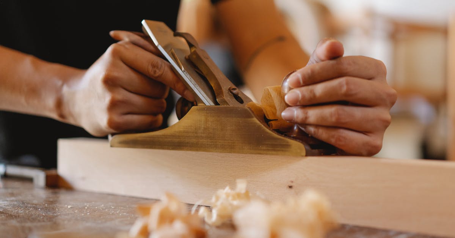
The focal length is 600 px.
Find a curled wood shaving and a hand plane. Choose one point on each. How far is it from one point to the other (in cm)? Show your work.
Curled wood shaving: pixel (225, 204), depth ≈ 50.5 cm
Hand plane: pixel (214, 109), depth ≈ 58.1 cm
Gap in the image plane ≈ 8.1 cm
Depth gap = 58.1 - 50.5 = 7.6 cm
Total distance = √(gap in the image plane² + depth gap²) = √(8.1² + 7.6²) = 11.1 cm
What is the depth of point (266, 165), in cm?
56.5
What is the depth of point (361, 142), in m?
0.559
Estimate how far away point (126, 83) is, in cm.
64.7
